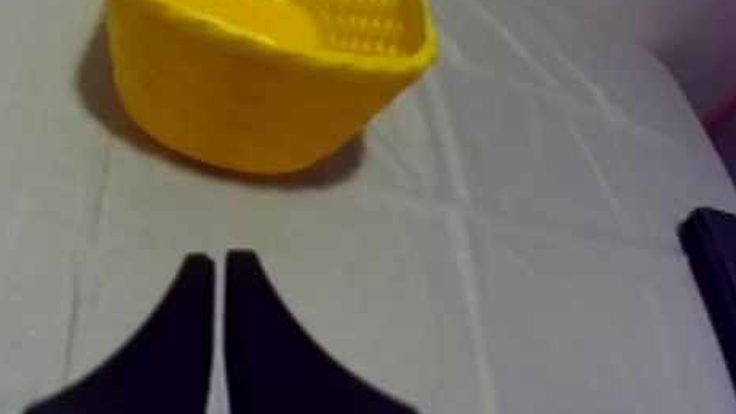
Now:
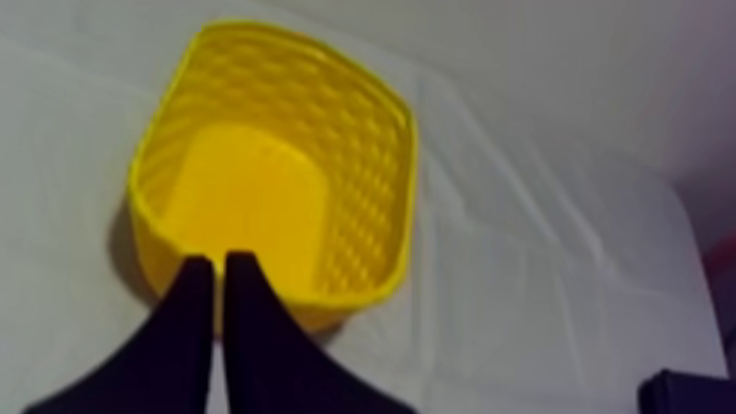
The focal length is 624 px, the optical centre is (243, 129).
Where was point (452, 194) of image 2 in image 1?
[444, 40]
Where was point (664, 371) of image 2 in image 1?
[700, 210]
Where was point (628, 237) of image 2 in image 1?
[625, 91]
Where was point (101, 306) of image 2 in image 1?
[75, 147]
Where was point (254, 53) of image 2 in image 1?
out of view
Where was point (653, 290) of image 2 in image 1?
[663, 140]
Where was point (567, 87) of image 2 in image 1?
out of view
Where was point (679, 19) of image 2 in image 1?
out of view
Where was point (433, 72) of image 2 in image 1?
out of view
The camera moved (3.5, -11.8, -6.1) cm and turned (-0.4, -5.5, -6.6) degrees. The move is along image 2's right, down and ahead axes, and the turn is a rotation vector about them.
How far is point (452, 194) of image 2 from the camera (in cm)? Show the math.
In image 1: (444, 40)
Lens distortion: too large to triangulate
Depth ≈ 55.8 cm
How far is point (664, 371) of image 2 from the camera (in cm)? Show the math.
In image 1: (700, 210)
Lens distortion: too large to triangulate
Depth ≈ 47.5 cm
